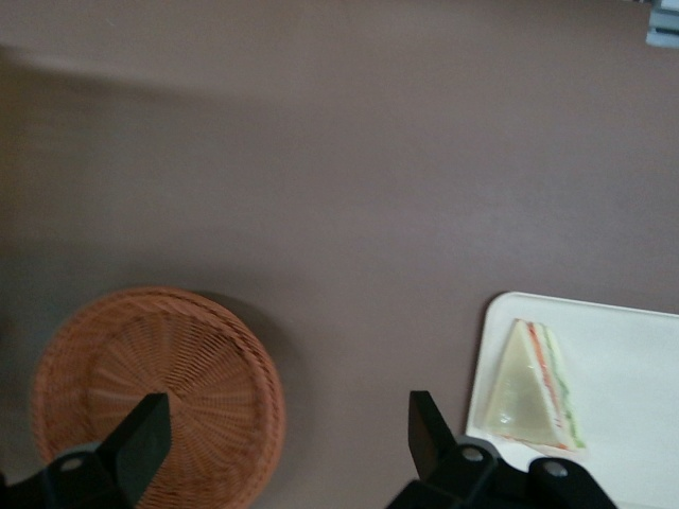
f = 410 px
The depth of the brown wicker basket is 0.50 metres.
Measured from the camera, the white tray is 0.50 metres away.
